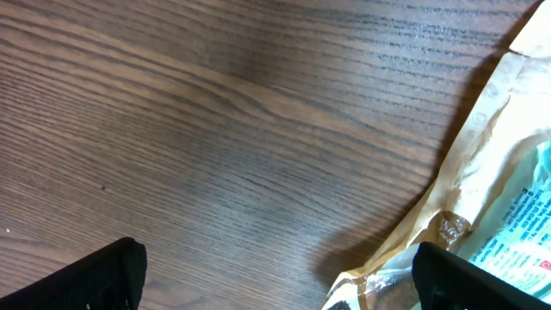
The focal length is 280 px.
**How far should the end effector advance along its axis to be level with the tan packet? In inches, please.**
around 1.7 inches

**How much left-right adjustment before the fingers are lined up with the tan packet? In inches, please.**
right: 3.9 inches

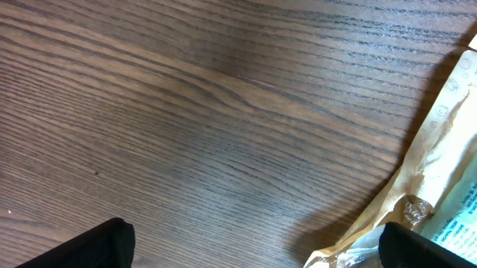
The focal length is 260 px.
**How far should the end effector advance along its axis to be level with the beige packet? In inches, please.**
around 1.9 inches

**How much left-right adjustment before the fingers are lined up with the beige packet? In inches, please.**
right: 4.2 inches

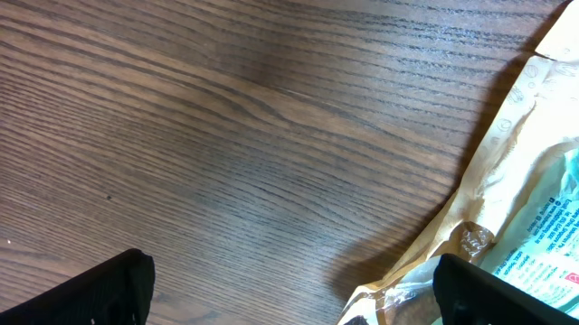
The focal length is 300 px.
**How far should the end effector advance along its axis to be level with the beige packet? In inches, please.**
around 1.9 inches

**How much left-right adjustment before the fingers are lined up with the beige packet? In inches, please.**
right: 4.2 inches

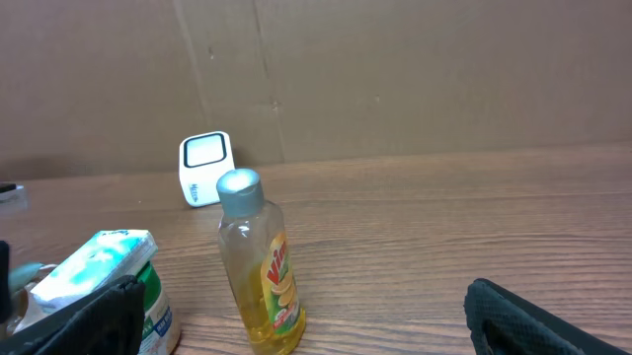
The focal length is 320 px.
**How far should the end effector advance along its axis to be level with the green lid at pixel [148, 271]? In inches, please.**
around 5.5 inches

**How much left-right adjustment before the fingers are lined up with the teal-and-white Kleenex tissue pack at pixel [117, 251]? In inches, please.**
left: 6.2 inches

